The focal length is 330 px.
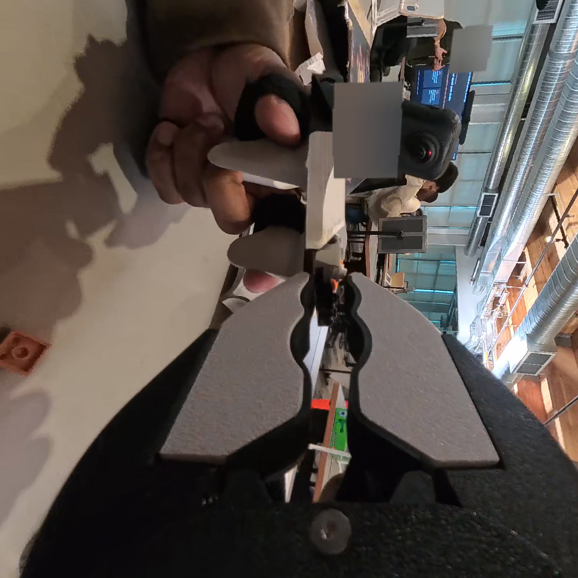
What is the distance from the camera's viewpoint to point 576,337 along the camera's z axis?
414.1cm

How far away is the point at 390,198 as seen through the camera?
7.444 feet

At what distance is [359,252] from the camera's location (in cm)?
458.3

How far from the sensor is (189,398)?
0.077 metres

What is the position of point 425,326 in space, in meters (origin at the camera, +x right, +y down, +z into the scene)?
(0.041, 0.011, 0.094)

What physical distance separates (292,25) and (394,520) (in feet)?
1.781

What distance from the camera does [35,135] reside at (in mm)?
170

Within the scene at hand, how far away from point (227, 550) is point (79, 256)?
0.604ft

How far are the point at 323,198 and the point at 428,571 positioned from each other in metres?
0.114

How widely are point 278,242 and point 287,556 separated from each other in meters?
0.168

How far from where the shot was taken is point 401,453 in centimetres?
6.3

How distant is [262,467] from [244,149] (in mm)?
132

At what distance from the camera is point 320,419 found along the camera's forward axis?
185.1 centimetres

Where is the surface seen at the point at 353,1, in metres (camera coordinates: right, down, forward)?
(0.090, -0.382, 0.447)

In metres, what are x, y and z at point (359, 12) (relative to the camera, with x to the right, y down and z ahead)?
(0.108, -0.407, 0.494)

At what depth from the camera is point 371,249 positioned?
2548mm

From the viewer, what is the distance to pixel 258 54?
198 millimetres
